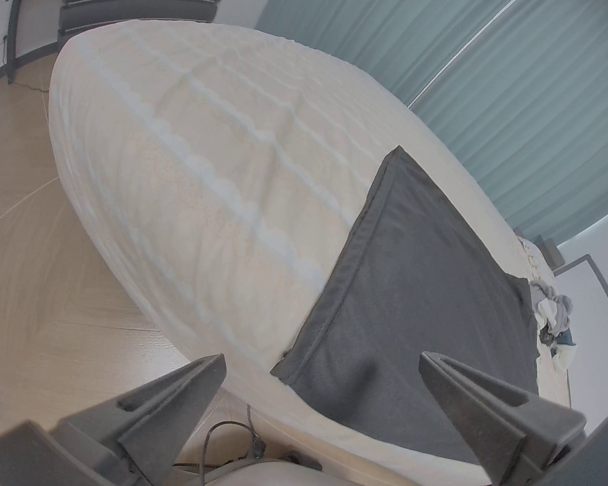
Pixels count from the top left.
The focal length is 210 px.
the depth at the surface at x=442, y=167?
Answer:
Around 55.6cm.
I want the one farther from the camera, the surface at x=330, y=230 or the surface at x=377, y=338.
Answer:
The surface at x=330, y=230.
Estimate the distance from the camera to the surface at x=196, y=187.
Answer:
Around 13.2cm.
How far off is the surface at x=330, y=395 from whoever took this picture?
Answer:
Around 11.7cm.
